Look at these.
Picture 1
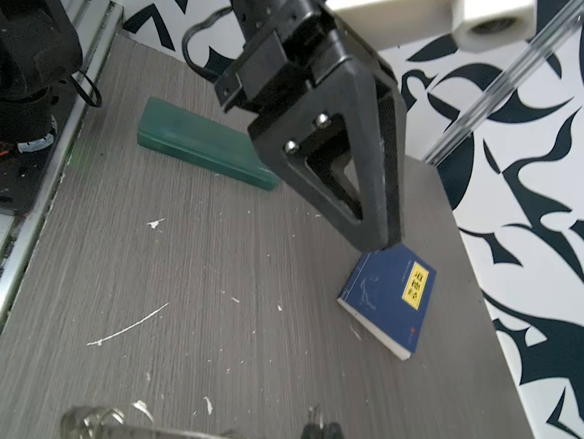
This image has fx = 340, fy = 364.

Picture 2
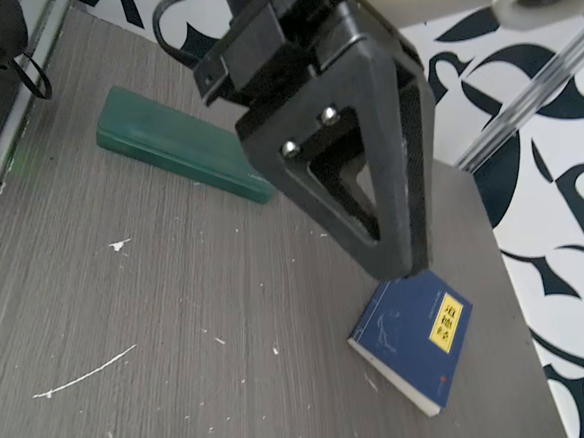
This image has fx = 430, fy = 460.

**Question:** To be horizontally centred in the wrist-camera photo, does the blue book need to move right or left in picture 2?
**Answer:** Left.

